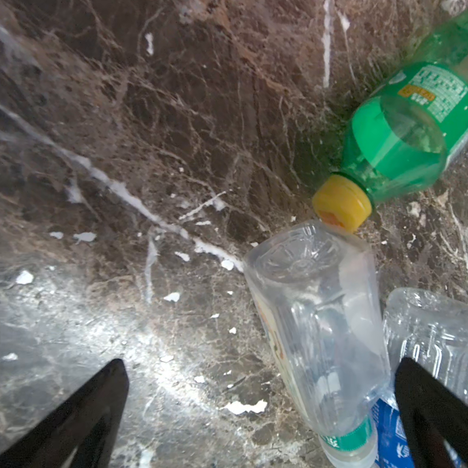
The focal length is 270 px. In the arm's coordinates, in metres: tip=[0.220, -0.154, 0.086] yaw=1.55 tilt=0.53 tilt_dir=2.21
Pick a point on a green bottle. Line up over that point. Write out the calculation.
Green bottle: pixel (413, 125)
Spot straight below the gripper: (200, 289)
Error right in the image: about 0.100 m
Error up in the image: about 0.088 m
Image right, in the arm's axes = (cos(yaw), sin(yaw)) = (cos(1.55), sin(1.55)) = (0.021, 1.000)
Image up, in the arm's axes = (-sin(yaw), cos(yaw)) = (-1.000, 0.021)
Move = error right * image right + error up * image up = 0.100 * (0.021, 1.000) + 0.088 * (-1.000, 0.021) = (-0.086, 0.102) m
Target = tip + move = (0.220, -0.154) + (-0.086, 0.102) = (0.134, -0.052) m
Length of the move = sqrt((-0.086)^2 + 0.102^2) = 0.133 m
Lined up to begin with (within 0.02 m)? 0.133 >= 0.02, so no
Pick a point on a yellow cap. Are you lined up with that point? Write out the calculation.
Yellow cap: pixel (340, 200)
Spot straight below the gripper: (200, 289)
Error right in the image: about 0.066 m
Error up in the image: about 0.051 m
Image right, in the arm's axes = (cos(yaw), sin(yaw)) = (cos(1.55), sin(1.55)) = (0.021, 1.000)
Image up, in the arm's axes = (-sin(yaw), cos(yaw)) = (-1.000, 0.021)
Move = error right * image right + error up * image up = 0.066 * (0.021, 1.000) + 0.051 * (-1.000, 0.021) = (-0.050, 0.067) m
Target = tip + move = (0.220, -0.154) + (-0.050, 0.067) = (0.170, -0.087) m
Length of the move = sqrt((-0.050)^2 + 0.067^2) = 0.084 m
Lined up (within 0.02 m)? 0.084 >= 0.02, so no
